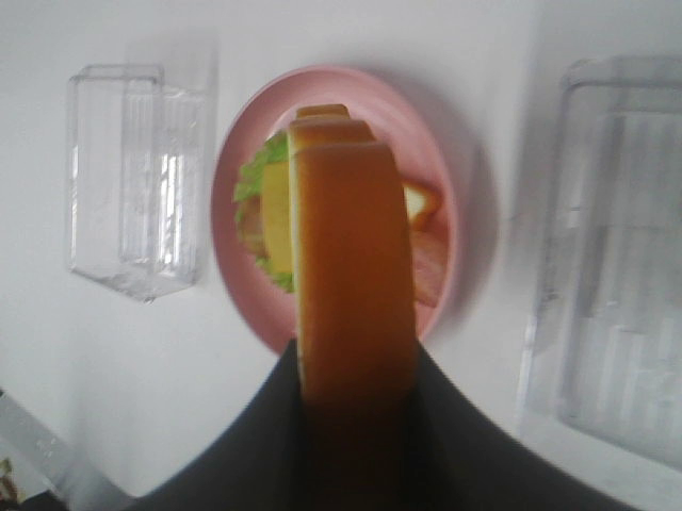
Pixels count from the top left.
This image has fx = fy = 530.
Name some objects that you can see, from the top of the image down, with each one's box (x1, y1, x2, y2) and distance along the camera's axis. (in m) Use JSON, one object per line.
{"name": "clear plastic container", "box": [523, 57, 682, 472], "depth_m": 0.278}
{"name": "clear plastic container", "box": [67, 65, 208, 301], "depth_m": 0.514}
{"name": "pink plate", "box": [211, 66, 459, 352], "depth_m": 0.398}
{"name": "bread slice", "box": [288, 116, 374, 154], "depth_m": 0.112}
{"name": "green lettuce", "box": [232, 131, 294, 293], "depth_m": 0.373}
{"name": "bread slice", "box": [290, 143, 417, 408], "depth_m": 0.082}
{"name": "bread slice", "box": [402, 179, 442, 230], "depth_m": 0.310}
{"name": "pink ham slice", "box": [410, 230, 448, 307], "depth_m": 0.305}

